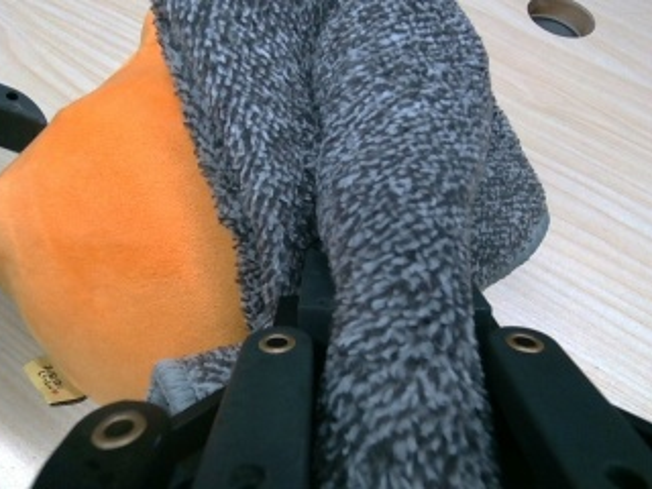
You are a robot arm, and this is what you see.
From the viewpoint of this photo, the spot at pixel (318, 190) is nine centimetres away.
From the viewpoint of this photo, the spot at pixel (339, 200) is eight centimetres away.
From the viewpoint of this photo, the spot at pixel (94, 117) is eleven centimetres away.
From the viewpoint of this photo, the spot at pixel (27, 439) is seventeen centimetres away.
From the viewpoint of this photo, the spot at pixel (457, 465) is six centimetres away.
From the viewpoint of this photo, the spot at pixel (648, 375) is nineteen centimetres away.
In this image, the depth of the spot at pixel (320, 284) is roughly nine centimetres.
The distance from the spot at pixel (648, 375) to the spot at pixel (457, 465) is nineteen centimetres.
